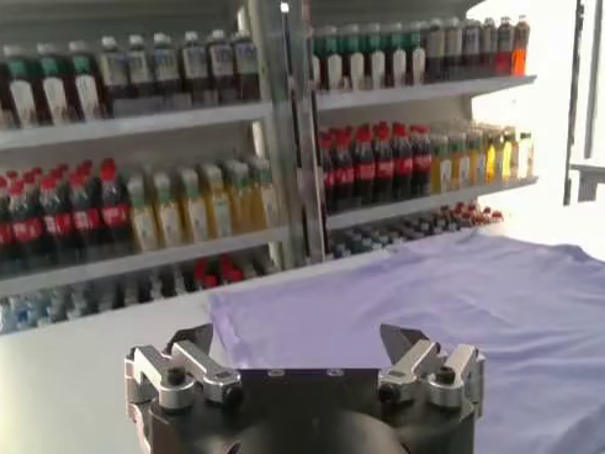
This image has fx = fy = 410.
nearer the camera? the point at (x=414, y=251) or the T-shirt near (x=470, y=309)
The T-shirt near (x=470, y=309), by the look of it.
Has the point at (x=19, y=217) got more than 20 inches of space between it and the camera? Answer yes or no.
Yes.
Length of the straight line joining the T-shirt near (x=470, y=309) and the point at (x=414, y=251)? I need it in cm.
I get 15.7 centimetres.
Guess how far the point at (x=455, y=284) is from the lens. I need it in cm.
It's roughly 50.6 centimetres from the lens.
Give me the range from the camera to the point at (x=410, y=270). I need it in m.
0.543 metres from the camera.
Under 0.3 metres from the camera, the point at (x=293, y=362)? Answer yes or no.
No.
